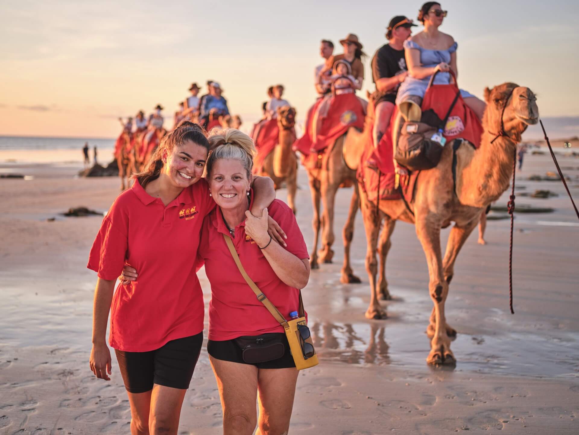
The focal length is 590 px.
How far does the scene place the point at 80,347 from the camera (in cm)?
572

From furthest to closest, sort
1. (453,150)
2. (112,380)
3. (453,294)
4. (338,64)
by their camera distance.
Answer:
(338,64) → (453,294) → (453,150) → (112,380)

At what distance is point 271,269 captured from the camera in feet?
10.7

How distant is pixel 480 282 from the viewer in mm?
8586

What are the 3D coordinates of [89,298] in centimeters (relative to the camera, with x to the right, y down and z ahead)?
(-255, 104, 747)

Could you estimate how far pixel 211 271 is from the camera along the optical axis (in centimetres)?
328

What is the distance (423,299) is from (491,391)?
311cm

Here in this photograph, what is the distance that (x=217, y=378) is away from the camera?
10.7 ft

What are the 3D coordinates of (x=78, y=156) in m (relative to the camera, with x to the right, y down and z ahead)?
(-27.60, -7.99, 76.69)

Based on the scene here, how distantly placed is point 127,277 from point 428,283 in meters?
6.22

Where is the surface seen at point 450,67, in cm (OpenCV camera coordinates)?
(183, -169, 663)

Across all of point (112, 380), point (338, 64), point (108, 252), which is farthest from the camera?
point (338, 64)

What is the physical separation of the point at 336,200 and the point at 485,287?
12.8 metres

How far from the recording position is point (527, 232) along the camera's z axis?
12828 millimetres

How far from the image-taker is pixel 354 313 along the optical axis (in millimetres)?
7301

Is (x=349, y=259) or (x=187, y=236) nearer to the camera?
(x=187, y=236)

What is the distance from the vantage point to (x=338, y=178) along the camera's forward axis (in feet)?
33.1

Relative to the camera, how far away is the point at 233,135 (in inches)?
131

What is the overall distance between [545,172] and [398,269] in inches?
1304

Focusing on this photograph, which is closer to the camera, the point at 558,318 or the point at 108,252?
the point at 108,252

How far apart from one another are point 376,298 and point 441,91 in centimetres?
255

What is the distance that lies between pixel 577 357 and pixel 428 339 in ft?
4.71

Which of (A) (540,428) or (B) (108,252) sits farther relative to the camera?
(A) (540,428)
